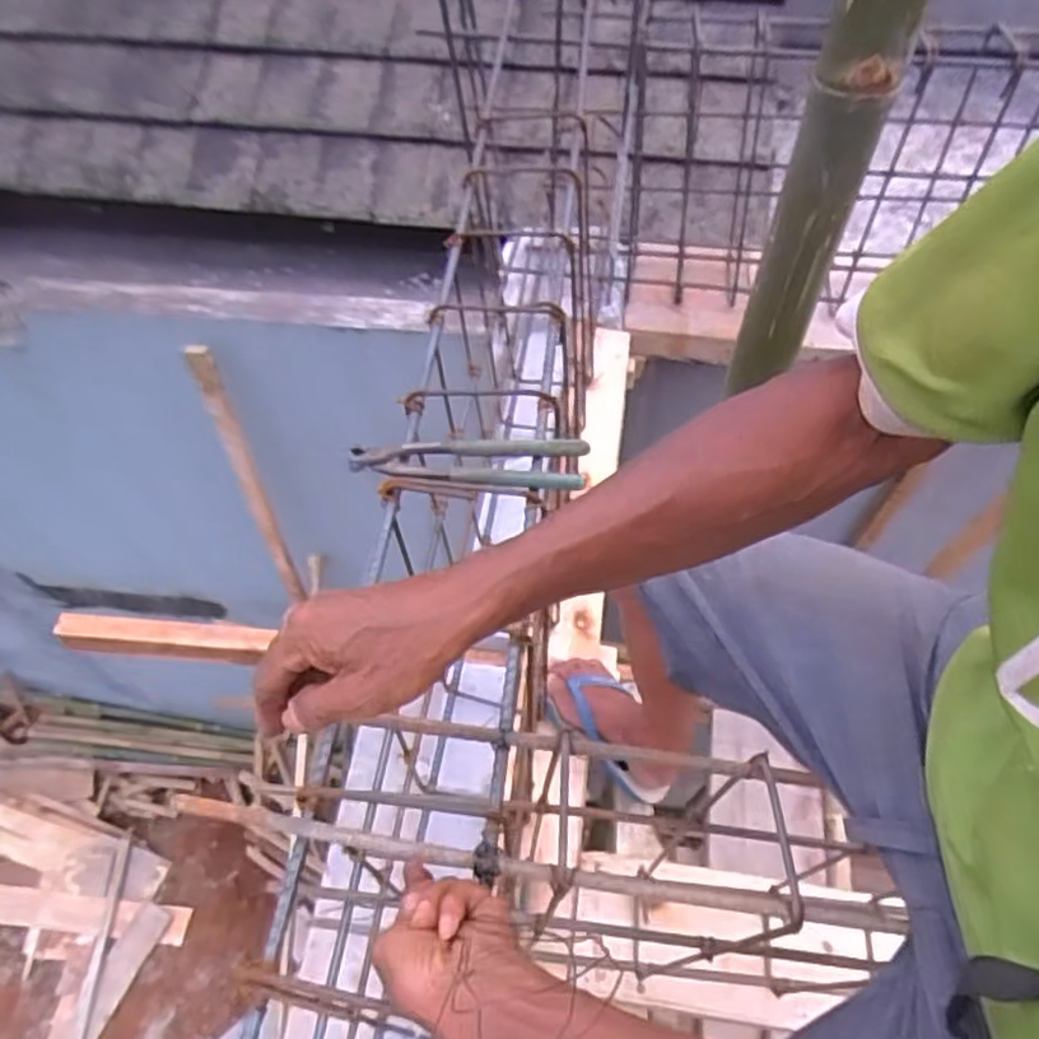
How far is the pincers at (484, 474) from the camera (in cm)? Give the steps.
Opposite edges: (348, 456), (583, 456)
Actual span ≈ 21.5 cm
Apparent span = 583 − 348 = 235 px
Focal length ≈ 740 px
Distance from the camera = focal length × actual span ÷ apparent span = 740 × 21.5 ÷ 235 = 67.7 cm
